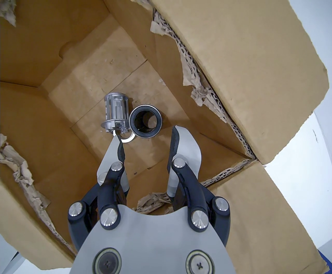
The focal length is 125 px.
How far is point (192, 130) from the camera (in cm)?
25.9
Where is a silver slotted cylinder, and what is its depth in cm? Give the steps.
Pixel: (116, 111)
Edge pixels: (115, 92), (115, 130)
Apparent span = 130 - 92 = 38 px
Physical span ~ 6.7 cm
Distance from the camera = focal length * physical span / apparent span = 125 * 6.7 / 38 = 22.0 cm
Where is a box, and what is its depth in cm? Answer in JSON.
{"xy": [233, 64], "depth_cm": 9.4}
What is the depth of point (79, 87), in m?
0.253
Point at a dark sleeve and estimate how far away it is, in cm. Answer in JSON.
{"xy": [145, 122], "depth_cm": 25.8}
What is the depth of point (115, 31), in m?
0.229
